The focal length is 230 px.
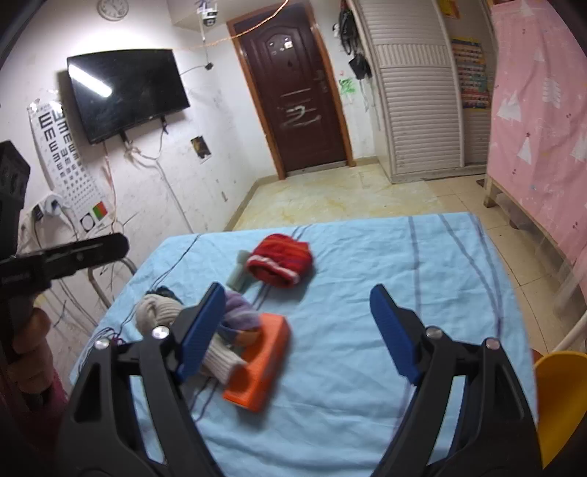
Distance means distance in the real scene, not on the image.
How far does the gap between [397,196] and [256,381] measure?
1.83m

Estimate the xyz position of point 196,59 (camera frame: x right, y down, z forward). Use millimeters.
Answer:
(-971, -1664, 1548)

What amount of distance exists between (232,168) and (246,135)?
526 millimetres

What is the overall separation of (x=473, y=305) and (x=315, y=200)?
6.200 feet

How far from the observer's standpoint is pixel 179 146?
140.7 cm

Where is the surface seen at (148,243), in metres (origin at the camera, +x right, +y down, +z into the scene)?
(-0.838, 0.066, 1.073)

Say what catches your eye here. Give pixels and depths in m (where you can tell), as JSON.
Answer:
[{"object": "orange box", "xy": [260, 361], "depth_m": 0.159}, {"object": "door", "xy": [297, 95], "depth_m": 2.122}, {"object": "yellow bin", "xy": [557, 400]}]

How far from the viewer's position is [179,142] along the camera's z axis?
4.634 feet

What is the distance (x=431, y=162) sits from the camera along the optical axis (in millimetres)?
1698

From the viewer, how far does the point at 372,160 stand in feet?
7.76

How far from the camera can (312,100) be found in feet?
7.00

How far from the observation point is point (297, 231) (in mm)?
330

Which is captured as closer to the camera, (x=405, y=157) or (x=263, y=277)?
(x=263, y=277)

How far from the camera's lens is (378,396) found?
0.420 feet

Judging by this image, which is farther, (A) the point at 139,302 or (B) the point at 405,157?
(B) the point at 405,157

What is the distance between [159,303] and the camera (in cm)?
19.1

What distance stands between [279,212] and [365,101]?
56.18 inches

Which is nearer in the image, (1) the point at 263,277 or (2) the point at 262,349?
(2) the point at 262,349
